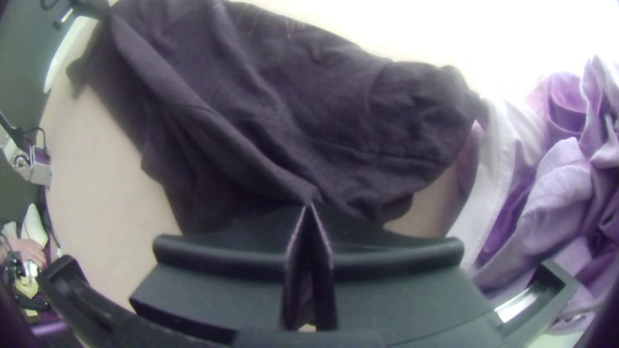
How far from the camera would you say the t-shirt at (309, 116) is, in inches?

6.1

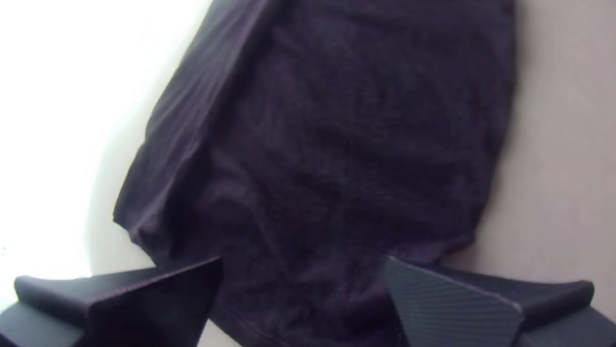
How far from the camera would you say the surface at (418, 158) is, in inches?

6.6

